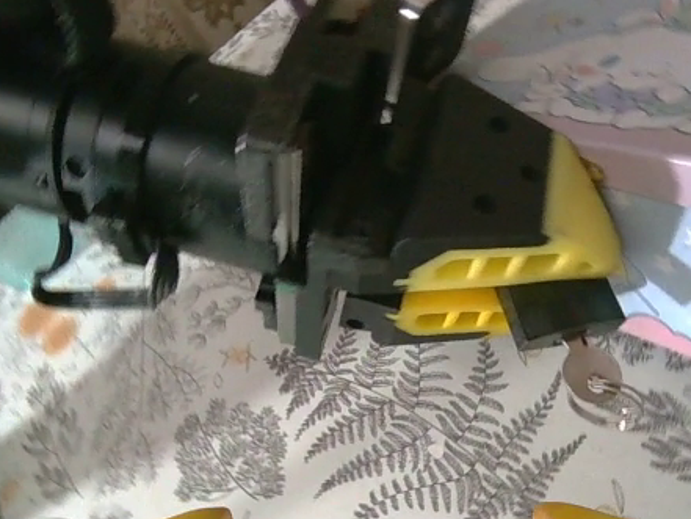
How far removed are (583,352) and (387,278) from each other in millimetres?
121

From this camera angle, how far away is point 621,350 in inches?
9.12

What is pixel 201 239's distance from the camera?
169 millimetres

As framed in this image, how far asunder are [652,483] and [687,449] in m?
0.02

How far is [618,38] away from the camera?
21.6 cm

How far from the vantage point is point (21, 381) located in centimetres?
39.4

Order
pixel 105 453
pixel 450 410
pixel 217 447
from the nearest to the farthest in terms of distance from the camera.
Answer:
pixel 450 410 → pixel 217 447 → pixel 105 453

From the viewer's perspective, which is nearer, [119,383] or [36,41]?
[36,41]

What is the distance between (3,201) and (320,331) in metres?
0.10

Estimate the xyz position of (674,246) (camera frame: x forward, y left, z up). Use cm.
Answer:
(16.6, -9.1, 0.4)

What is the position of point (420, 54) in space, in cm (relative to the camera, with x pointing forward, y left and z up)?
(20.9, -2.5, 6.8)

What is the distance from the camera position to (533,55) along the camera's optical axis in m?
0.23

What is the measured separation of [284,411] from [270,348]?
40mm

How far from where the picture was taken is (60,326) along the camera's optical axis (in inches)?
16.27

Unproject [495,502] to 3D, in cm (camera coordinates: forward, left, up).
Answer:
(21.6, -5.5, -8.9)

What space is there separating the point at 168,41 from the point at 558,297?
57.3 centimetres

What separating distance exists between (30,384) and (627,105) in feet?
1.22

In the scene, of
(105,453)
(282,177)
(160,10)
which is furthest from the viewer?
(160,10)

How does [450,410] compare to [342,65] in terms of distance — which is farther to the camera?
[450,410]

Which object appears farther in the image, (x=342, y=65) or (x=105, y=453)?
(x=105, y=453)

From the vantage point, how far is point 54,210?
17.7 centimetres

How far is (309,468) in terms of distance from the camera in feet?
0.85

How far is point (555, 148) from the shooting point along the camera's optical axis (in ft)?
0.54
